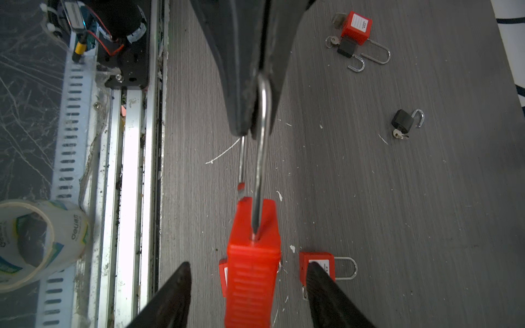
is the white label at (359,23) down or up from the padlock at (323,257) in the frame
up
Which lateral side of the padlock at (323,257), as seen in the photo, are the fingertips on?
left
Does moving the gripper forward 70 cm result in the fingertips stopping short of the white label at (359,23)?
no
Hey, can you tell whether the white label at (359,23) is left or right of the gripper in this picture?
right
